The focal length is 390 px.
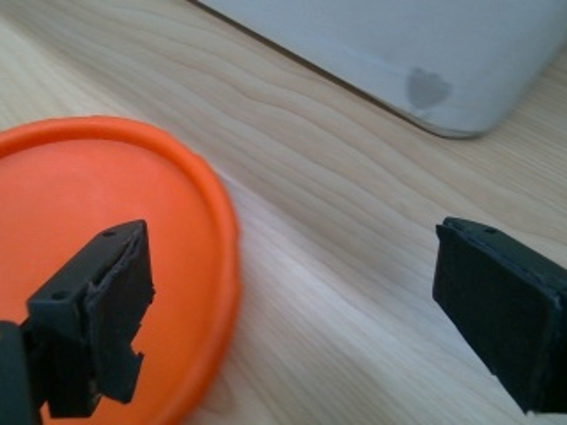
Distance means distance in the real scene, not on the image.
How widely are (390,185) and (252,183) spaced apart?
0.199 ft

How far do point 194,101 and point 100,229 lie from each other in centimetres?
8.2

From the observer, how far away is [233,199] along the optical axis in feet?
0.557

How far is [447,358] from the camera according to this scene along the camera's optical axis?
0.447 ft

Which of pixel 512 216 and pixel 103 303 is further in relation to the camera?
pixel 512 216

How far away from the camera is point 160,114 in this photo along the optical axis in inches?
7.70

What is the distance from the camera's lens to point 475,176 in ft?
0.566

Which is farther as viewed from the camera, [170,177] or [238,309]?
[170,177]

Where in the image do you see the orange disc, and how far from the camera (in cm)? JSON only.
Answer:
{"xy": [18, 266], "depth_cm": 15.2}

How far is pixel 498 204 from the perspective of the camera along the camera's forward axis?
16.5cm

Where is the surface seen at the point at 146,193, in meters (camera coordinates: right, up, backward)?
(-0.062, 0.008, -0.170)

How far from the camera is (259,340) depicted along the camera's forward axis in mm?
140

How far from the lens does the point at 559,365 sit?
0.065 metres

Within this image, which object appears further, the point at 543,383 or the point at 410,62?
the point at 410,62

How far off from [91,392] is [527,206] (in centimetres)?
17.1

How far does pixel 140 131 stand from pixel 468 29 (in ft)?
0.463

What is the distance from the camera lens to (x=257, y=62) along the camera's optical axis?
0.698 ft

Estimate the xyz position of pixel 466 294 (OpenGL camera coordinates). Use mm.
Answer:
(38, -17, -83)
